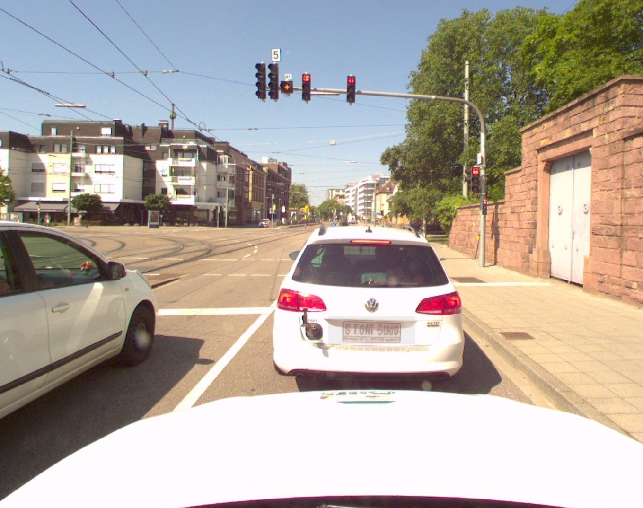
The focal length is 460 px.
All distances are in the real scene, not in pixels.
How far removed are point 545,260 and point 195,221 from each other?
6664 centimetres

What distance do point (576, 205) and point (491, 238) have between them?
587 centimetres

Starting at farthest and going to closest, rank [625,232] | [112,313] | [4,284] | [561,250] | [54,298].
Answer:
[561,250] → [625,232] → [112,313] → [54,298] → [4,284]

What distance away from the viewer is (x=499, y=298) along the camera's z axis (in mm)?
8086

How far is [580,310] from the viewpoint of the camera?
22.4ft

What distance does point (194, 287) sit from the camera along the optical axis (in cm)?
1042

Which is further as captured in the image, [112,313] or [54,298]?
[112,313]

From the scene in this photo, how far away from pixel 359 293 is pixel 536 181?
949cm

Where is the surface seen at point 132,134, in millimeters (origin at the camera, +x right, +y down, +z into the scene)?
(-29282, -18660, 72462)

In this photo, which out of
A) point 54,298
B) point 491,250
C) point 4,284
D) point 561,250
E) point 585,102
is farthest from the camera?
point 491,250

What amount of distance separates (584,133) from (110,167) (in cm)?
6831

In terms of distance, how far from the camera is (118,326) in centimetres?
453

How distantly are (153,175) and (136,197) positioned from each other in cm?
421

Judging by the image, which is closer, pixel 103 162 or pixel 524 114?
pixel 524 114

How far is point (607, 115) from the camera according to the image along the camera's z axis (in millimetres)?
7837

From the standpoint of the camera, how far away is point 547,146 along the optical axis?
10.7m

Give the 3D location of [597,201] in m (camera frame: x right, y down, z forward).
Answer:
(5.22, -0.98, 8.27)

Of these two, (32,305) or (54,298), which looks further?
(54,298)

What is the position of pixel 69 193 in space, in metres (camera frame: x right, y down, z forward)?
(-31.82, -7.75, 60.22)

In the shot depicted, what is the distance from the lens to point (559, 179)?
1050 cm

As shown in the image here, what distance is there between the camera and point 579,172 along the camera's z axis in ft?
31.3

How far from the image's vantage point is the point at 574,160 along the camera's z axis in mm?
9760

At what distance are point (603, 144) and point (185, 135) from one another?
73515mm
